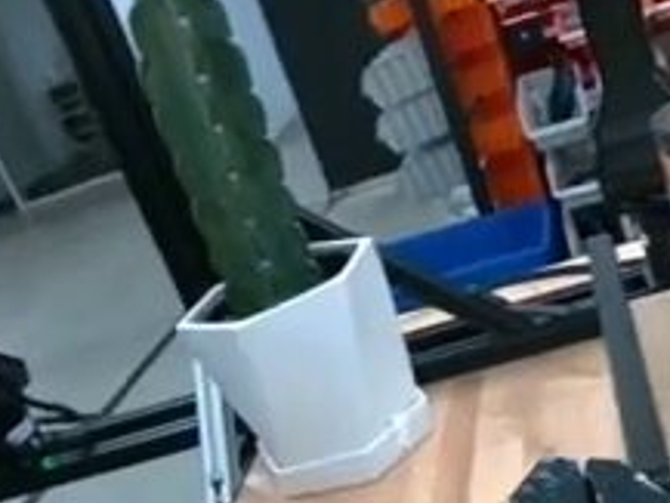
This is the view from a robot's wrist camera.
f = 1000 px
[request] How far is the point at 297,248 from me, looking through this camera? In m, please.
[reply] 0.683 metres
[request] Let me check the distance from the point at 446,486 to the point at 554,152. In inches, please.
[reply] 71.6 inches
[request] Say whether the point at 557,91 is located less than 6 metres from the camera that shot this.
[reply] yes
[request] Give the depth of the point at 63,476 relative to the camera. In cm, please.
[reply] 88.6 centimetres
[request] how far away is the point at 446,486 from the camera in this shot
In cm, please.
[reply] 63.3 centimetres
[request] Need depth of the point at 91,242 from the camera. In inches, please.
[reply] 211.0 inches
